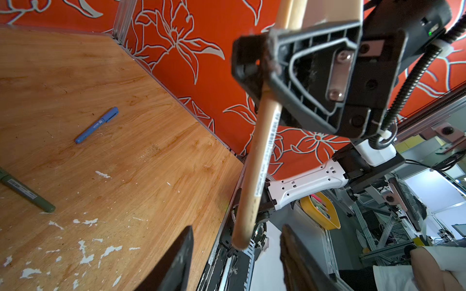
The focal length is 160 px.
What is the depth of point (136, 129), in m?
0.463
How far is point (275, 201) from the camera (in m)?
0.412
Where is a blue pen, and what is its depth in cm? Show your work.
Pixel: (110, 114)
Opposite edges: (75, 142), (117, 109)
Size in the image = √((117 − 75)² + (142 − 109)²) = 53 px
True size ≈ 12.9 cm
Distance = focal length × true size / size in the image = 160 × 12.9 / 53 = 38.9 cm
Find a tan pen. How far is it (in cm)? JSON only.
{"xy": [251, 188], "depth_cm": 8.3}
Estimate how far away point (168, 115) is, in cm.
58.5
